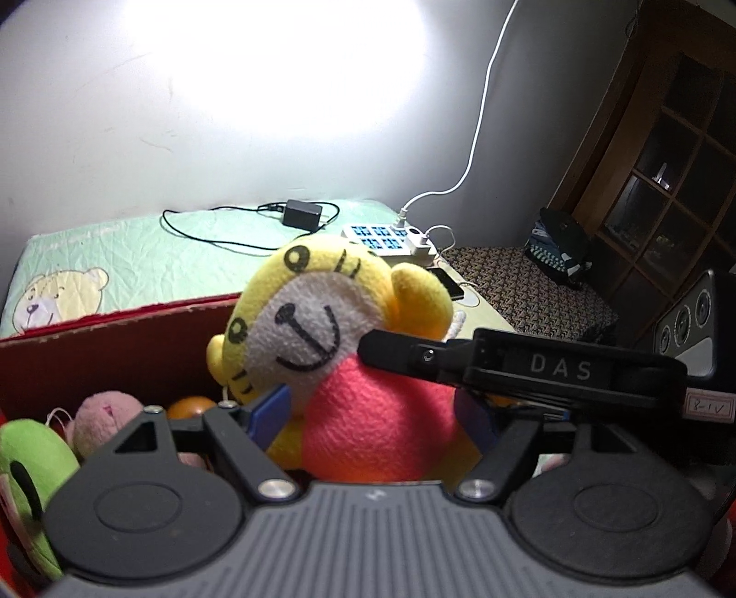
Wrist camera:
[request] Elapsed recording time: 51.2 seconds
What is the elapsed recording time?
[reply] 51.2 seconds
[request] Give me the depth of the orange gourd seen at 191,406. In cm, please.
[reply] 23.4 cm
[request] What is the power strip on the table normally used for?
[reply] Plugging in several electrical devices
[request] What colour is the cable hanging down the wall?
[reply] The cable on the wall is white.
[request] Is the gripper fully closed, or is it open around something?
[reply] Open around a plush toy
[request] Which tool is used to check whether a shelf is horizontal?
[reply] A spirit level
[request] how about the spot seen at 529,286, is it farther than 200 cm from the camera
[reply] No
[request] Point 198,518 is how far from the camera (cm)?
[reply] 4.5 cm
